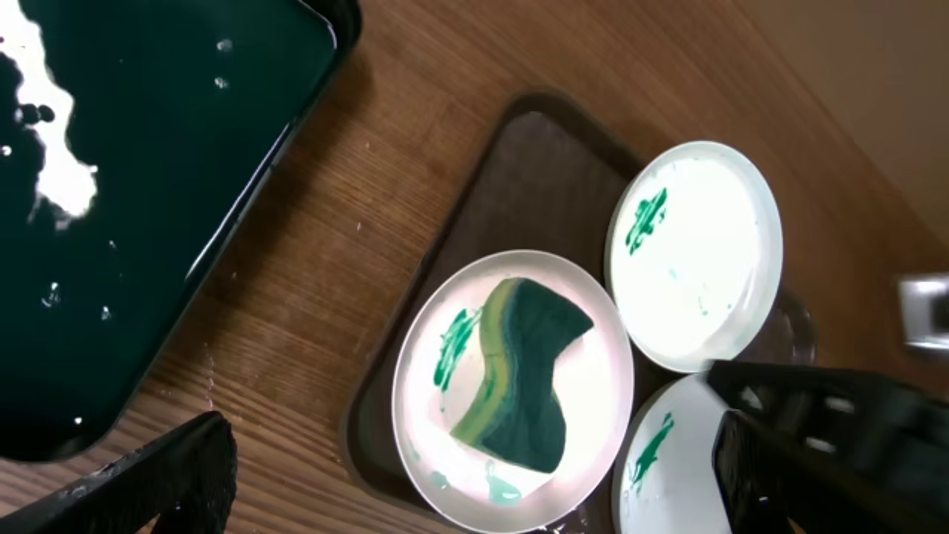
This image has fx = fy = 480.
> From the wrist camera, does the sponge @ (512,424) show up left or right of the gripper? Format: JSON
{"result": "right"}
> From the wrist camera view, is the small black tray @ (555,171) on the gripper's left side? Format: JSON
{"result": false}
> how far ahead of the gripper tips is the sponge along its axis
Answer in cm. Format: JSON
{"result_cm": 14.9}
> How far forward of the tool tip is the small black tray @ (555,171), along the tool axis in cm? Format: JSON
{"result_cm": 28.4}
